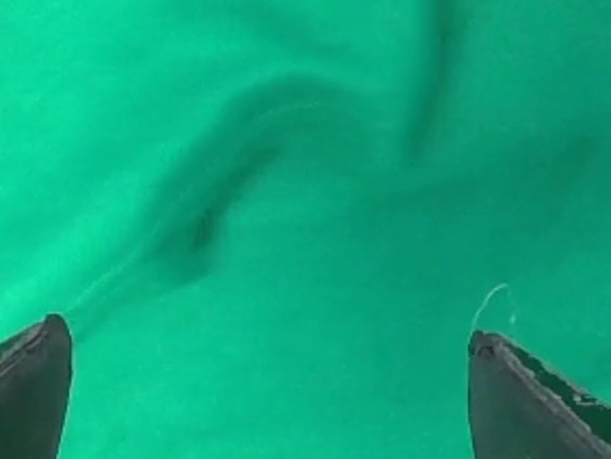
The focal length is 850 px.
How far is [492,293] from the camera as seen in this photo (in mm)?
236

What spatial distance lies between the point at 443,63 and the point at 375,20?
0.081 feet

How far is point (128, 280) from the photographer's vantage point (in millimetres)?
239

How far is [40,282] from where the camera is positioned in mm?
239

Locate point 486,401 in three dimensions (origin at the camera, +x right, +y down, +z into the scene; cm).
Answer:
(2.9, 2.8, 13.7)

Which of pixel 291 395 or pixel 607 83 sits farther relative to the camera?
pixel 291 395

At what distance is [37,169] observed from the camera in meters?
0.229

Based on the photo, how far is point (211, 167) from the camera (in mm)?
228

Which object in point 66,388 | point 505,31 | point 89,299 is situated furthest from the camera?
point 89,299

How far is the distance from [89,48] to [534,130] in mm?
119

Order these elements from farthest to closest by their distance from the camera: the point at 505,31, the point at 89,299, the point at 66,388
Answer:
the point at 89,299, the point at 505,31, the point at 66,388

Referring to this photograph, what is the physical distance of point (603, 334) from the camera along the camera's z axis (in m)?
0.236

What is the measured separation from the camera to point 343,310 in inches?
9.42

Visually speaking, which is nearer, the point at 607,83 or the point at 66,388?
the point at 66,388

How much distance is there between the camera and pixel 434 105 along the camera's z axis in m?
0.224

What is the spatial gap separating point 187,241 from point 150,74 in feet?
0.153

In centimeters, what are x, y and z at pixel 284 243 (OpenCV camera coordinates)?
(-0.6, 0.4, 23.6)

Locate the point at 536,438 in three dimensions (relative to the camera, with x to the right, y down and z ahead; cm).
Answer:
(2.9, 2.7, 10.7)

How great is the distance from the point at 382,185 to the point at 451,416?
0.071m

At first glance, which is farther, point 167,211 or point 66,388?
point 167,211

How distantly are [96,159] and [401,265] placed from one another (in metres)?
0.088

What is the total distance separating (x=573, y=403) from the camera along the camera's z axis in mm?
106

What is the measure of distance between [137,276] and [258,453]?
6.4 centimetres
